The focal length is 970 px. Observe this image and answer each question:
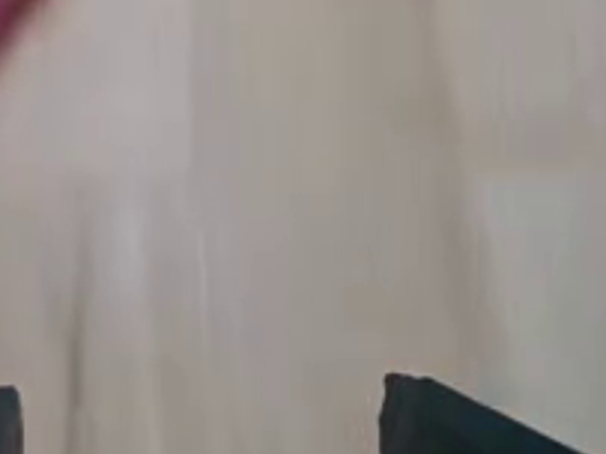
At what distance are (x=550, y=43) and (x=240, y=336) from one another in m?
0.077

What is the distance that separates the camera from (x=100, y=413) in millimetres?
151

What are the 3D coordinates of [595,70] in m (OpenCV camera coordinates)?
(0.048, -0.027, 0.179)

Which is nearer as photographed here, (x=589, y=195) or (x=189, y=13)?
(x=589, y=195)

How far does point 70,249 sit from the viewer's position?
0.546 ft

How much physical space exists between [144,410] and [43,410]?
0.017 metres

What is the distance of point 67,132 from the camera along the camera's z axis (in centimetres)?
18.0

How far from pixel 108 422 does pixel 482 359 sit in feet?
0.188

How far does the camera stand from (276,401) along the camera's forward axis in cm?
15.0

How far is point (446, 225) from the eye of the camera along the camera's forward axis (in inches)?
6.49

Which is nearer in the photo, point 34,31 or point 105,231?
point 105,231

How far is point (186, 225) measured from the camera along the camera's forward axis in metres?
0.168

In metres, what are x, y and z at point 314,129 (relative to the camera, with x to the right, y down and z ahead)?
(0.001, -0.017, 0.176)

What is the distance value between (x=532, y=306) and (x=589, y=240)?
15mm

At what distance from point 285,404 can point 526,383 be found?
0.035m

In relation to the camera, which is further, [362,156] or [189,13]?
[189,13]

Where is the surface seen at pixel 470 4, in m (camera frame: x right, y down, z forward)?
(0.030, -0.041, 0.189)

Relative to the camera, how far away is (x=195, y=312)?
15.9 cm

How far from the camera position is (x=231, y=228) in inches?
6.57

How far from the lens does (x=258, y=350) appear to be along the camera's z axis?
155mm
